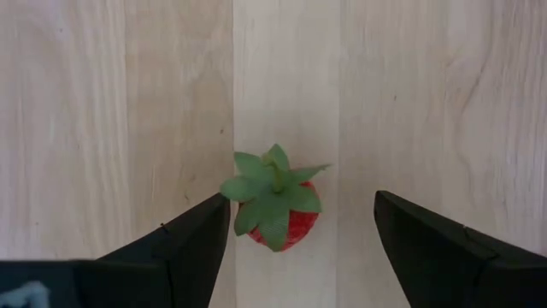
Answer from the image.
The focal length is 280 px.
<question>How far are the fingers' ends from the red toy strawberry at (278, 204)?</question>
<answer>1.1 centimetres.</answer>
